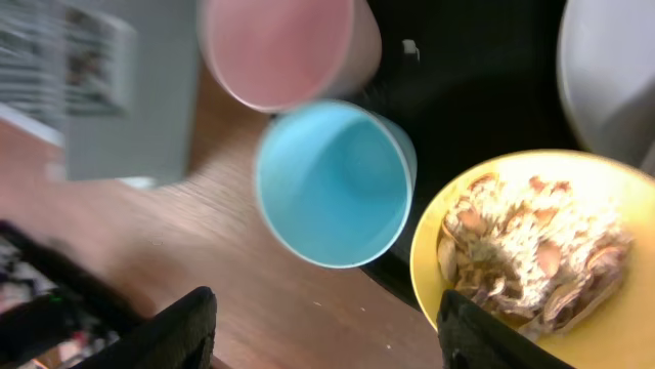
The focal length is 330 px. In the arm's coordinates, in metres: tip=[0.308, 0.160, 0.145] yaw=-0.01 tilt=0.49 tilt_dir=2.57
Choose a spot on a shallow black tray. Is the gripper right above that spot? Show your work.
Shallow black tray: pixel (469, 97)
Spot straight below the gripper: (387, 233)
Offset right in the image: about 0.030 m
Offset up in the image: about 0.067 m
Image right, in the arm's axes = (cos(yaw), sin(yaw)) = (cos(-0.01), sin(-0.01)) = (1.000, -0.010)
Image up, in the arm's axes = (-sin(yaw), cos(yaw)) = (0.010, 1.000)
Move = offset right * image right + offset up * image up = 0.030 * (1.000, -0.010) + 0.067 * (0.010, 1.000) = (0.031, 0.067) m
Goal = tip + move = (0.308, 0.160) + (0.031, 0.067) = (0.339, 0.227) m
Distance to move = sqrt(0.031^2 + 0.067^2) = 0.074 m
Lined up (within 0.02 m)? 0.074 >= 0.02, so no
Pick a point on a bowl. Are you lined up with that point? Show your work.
Bowl: pixel (606, 343)
Spot straight below the gripper: (387, 233)
Offset right in the image: about 0.103 m
Offset up in the image: about -0.054 m
Image right, in the arm's axes = (cos(yaw), sin(yaw)) = (cos(-0.01), sin(-0.01)) = (1.000, -0.010)
Image up, in the arm's axes = (-sin(yaw), cos(yaw)) = (0.010, 1.000)
Move = offset right * image right + offset up * image up = 0.103 * (1.000, -0.010) + (-0.054) * (0.010, 1.000) = (0.102, -0.055) m
Goal = tip + move = (0.308, 0.160) + (0.102, -0.055) = (0.410, 0.105) m
Distance to move = sqrt(0.102^2 + (-0.055)^2) = 0.116 m
Lined up (within 0.02 m)? 0.116 >= 0.02, so no
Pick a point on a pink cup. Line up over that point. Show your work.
Pink cup: pixel (288, 46)
Spot straight below the gripper: (387, 233)
Offset right in the image: about -0.063 m
Offset up in the image: about 0.093 m
Image right, in the arm's axes = (cos(yaw), sin(yaw)) = (cos(-0.01), sin(-0.01)) = (1.000, -0.010)
Image up, in the arm's axes = (-sin(yaw), cos(yaw)) = (0.010, 1.000)
Move = offset right * image right + offset up * image up = -0.063 * (1.000, -0.010) + 0.093 * (0.010, 1.000) = (-0.062, 0.094) m
Goal = tip + move = (0.308, 0.160) + (-0.062, 0.094) = (0.246, 0.254) m
Distance to move = sqrt((-0.062)^2 + 0.094^2) = 0.113 m
Lined up before the move (within 0.02 m)? 0.113 >= 0.02, so no
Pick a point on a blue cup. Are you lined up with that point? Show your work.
Blue cup: pixel (335, 175)
Spot straight below the gripper: (387, 233)
Offset right in the image: about -0.047 m
Offset up in the image: about 0.018 m
Image right, in the arm's axes = (cos(yaw), sin(yaw)) = (cos(-0.01), sin(-0.01)) = (1.000, -0.010)
Image up, in the arm's axes = (-sin(yaw), cos(yaw)) = (0.010, 1.000)
Move = offset right * image right + offset up * image up = -0.047 * (1.000, -0.010) + 0.018 * (0.010, 1.000) = (-0.047, 0.018) m
Goal = tip + move = (0.308, 0.160) + (-0.047, 0.018) = (0.261, 0.178) m
Distance to move = sqrt((-0.047)^2 + 0.018^2) = 0.050 m
Lined up (within 0.02 m)? 0.050 >= 0.02, so no
